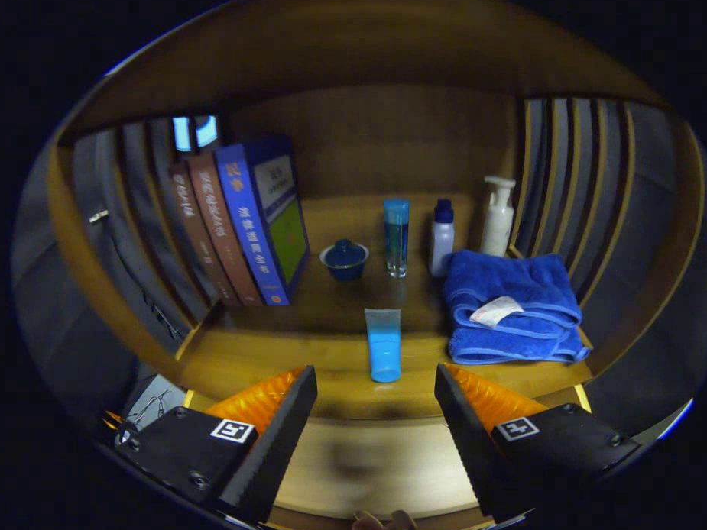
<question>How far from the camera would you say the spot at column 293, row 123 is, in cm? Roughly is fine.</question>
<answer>34</answer>
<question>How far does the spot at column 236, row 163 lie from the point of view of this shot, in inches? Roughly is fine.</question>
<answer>10</answer>
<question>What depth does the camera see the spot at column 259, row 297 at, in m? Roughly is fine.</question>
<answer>0.36</answer>
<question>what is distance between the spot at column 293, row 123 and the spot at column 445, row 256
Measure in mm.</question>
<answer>347</answer>
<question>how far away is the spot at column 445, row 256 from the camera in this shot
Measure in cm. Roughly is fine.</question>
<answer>36</answer>
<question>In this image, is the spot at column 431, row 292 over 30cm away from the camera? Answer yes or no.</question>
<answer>yes</answer>
